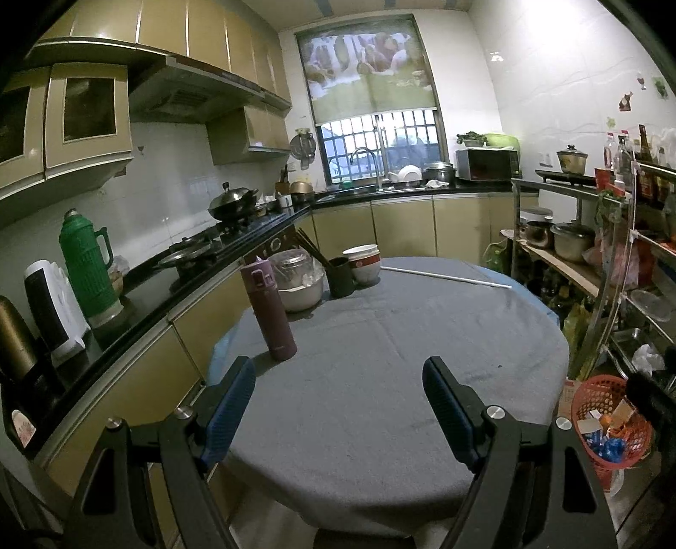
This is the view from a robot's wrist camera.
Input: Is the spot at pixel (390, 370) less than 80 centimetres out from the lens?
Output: Yes
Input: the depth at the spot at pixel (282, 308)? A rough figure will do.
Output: 54 centimetres
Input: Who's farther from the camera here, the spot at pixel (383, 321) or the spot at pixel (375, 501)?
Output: The spot at pixel (383, 321)
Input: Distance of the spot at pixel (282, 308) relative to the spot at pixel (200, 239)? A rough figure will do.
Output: 74 centimetres
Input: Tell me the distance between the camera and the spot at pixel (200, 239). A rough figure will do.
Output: 104 centimetres
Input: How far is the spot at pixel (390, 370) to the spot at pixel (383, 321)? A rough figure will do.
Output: 17 centimetres
